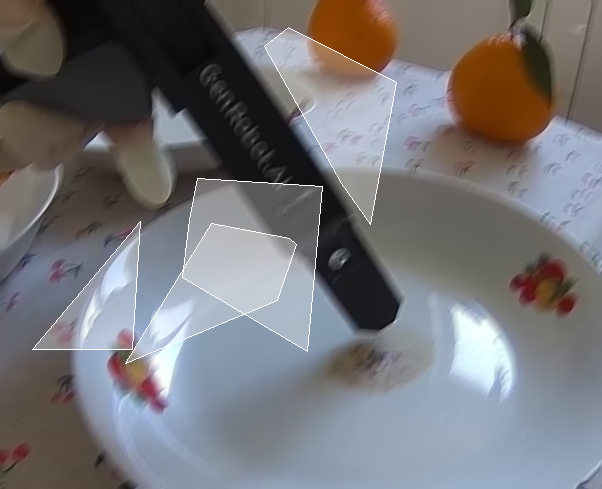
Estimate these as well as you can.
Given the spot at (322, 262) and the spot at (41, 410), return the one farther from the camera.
The spot at (41, 410) lies farther out.
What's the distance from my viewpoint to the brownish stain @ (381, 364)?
That's 17.1cm.
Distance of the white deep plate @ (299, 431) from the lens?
15.1cm.
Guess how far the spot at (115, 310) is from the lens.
About 16.6cm.
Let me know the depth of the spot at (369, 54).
Looks like 47.8cm.
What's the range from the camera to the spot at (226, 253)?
It's roughly 20.3cm from the lens.
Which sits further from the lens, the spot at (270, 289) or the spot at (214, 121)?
I think the spot at (270, 289).
